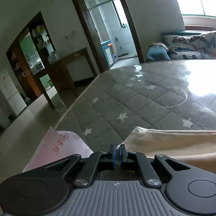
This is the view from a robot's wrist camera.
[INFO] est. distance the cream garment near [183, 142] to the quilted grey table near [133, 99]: 17 cm
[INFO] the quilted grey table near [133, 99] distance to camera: 30 cm
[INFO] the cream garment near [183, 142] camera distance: 14 cm
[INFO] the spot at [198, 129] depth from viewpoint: 16 cm
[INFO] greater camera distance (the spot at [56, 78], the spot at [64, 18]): The spot at [56, 78]
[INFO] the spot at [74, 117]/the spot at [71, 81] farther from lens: The spot at [71, 81]
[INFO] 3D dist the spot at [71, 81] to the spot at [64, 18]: 136 cm
